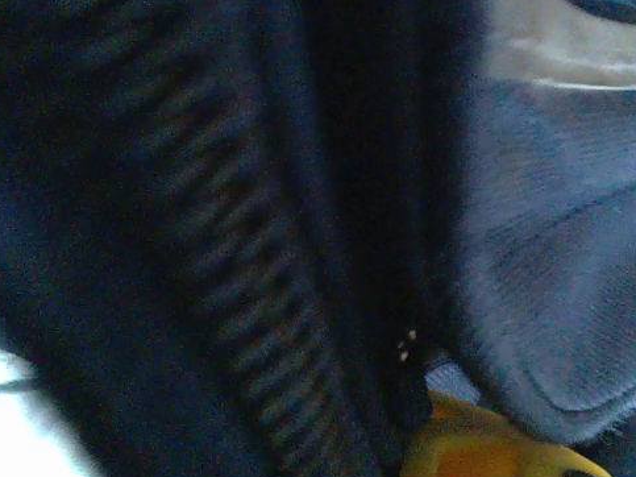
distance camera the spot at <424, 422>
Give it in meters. Somewhere near 0.077 m.
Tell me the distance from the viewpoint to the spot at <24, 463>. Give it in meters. About 0.154 m from the camera.
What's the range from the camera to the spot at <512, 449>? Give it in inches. Around 2.7 in.
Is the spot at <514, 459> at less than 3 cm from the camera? no
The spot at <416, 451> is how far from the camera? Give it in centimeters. It's 7.1 cm away.
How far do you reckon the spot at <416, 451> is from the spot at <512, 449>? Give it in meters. Close to 0.013 m.
